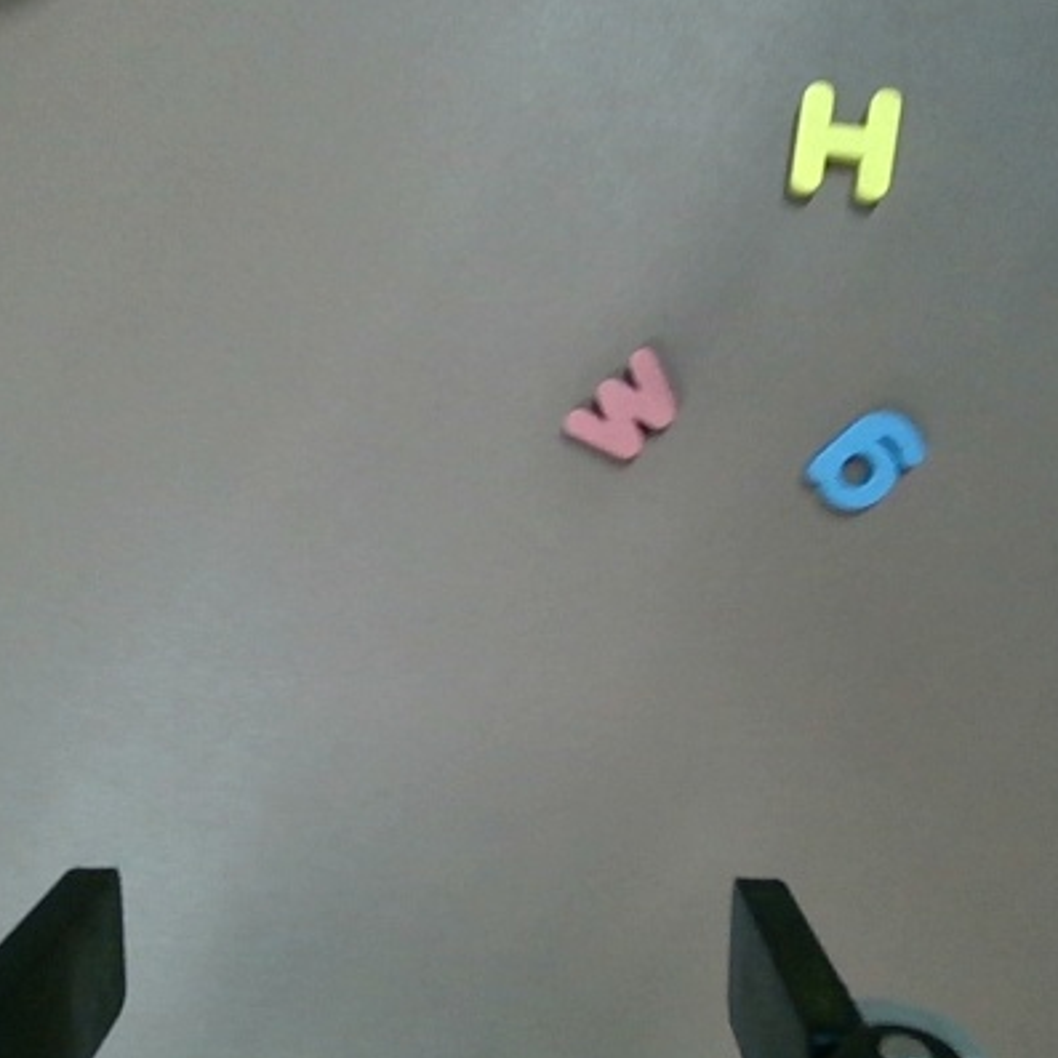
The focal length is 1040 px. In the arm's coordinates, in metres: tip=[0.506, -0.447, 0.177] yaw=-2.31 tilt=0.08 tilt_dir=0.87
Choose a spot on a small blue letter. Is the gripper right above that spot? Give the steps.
Small blue letter: at (878, 441)
Spot straight below the gripper: (505, 673)
Offset right in the image ≈ 0.120 m
Offset up in the image ≈ 0.075 m
Image right, in the arm's axes = (cos(yaw), sin(yaw)) = (cos(-2.31), sin(-2.31)) = (-0.674, -0.739)
Image up, in the arm's axes = (-sin(yaw), cos(yaw)) = (0.739, -0.674)
Move = offset right × image right + offset up × image up = 0.120 × (-0.674, -0.739) + 0.075 × (0.739, -0.674) = (-0.025, -0.139) m
Goal = tip + move = (0.506, -0.447) + (-0.025, -0.139) = (0.481, -0.586) m
Distance to move = √((-0.025)² + (-0.139)²) = 0.141 m
Lined up (within 0.02 m)? 0.141 ≥ 0.02, so no
